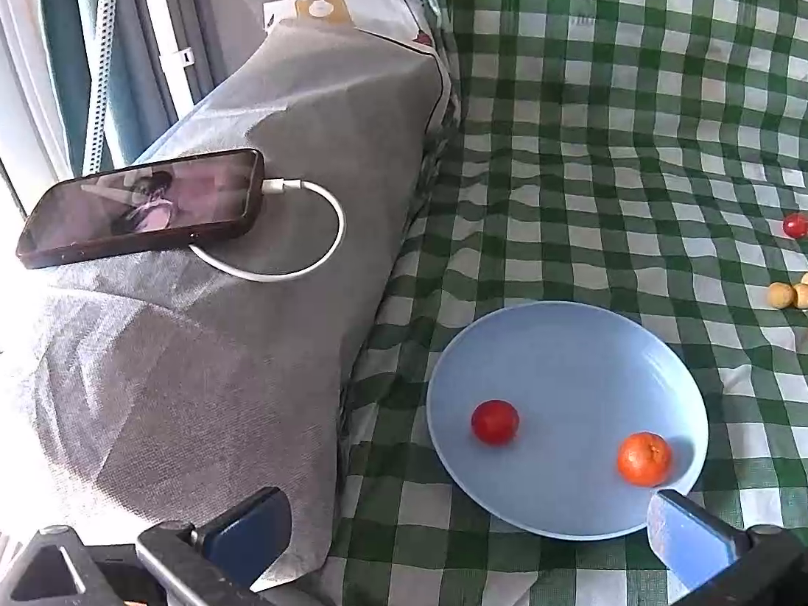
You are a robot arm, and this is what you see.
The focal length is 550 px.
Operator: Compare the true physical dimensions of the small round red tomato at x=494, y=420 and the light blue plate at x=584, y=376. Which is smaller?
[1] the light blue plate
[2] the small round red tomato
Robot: [2]
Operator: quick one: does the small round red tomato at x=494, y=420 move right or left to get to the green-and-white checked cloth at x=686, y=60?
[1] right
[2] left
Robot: [1]
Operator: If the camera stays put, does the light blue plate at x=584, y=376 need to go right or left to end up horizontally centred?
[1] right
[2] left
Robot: [2]
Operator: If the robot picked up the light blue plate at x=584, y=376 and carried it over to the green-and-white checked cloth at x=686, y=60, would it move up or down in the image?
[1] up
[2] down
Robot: [1]
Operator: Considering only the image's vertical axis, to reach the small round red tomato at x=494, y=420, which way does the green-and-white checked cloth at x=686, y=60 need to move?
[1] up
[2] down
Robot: [2]
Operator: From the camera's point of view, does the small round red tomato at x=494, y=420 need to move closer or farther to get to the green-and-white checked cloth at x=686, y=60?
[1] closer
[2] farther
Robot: [2]
